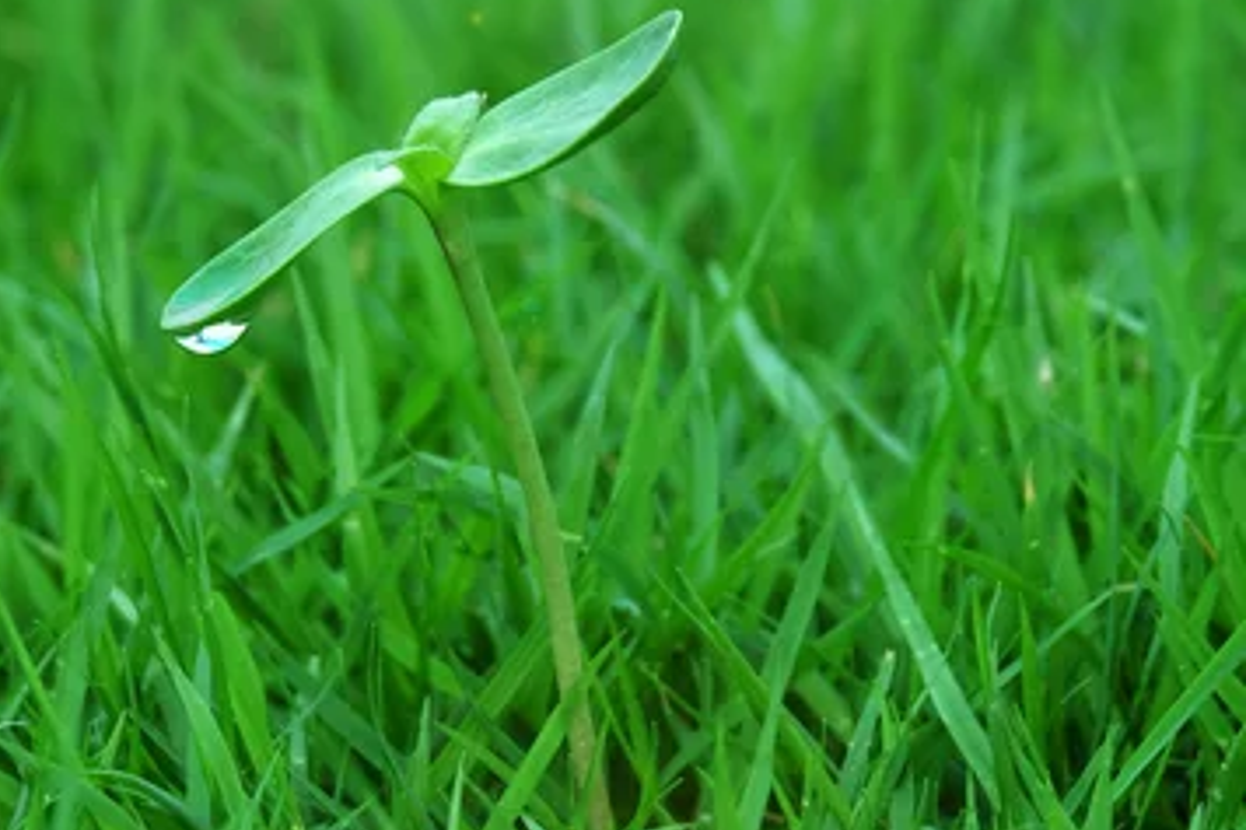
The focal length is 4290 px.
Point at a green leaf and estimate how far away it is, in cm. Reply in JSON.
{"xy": [278, 243], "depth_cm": 44.6}
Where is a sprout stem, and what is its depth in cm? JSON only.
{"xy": [537, 509], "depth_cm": 47.0}
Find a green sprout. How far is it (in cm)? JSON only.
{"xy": [442, 194], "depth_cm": 45.8}
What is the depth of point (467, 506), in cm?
53.3
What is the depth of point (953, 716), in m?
0.491
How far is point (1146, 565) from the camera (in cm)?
50.8
